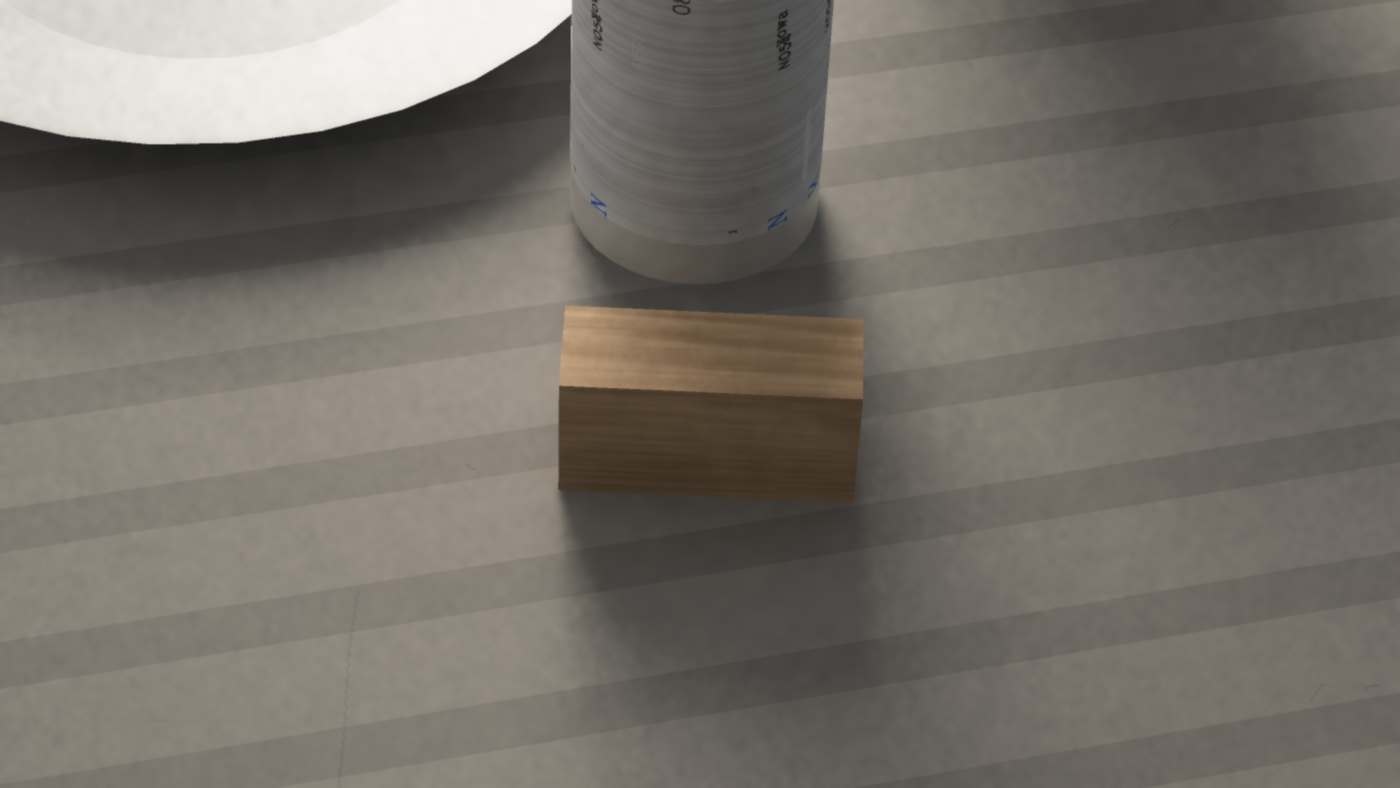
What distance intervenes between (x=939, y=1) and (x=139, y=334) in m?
0.266

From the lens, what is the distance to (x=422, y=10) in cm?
107.6

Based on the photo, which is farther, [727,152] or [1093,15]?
[1093,15]

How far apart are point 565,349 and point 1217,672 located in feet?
0.602

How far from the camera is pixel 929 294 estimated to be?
101.2 cm

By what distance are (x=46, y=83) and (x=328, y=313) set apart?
0.114 metres

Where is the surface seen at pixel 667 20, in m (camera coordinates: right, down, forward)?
(-0.008, -0.096, 0.945)

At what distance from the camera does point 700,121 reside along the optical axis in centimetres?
96.8

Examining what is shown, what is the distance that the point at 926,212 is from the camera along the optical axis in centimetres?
103.4

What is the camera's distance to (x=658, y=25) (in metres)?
0.947

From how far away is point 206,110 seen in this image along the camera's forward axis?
1030 mm

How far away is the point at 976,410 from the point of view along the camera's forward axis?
982mm

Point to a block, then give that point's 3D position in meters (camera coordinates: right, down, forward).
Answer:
(710, 404), at (0.003, 0.003, 0.932)

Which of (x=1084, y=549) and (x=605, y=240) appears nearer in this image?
(x=1084, y=549)

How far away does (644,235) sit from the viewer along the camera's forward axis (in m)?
1.002

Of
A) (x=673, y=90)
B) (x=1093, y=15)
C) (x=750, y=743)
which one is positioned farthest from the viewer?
(x=1093, y=15)

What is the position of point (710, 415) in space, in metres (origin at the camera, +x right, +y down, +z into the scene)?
(0.003, 0.005, 0.935)

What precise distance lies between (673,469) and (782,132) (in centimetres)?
9.9
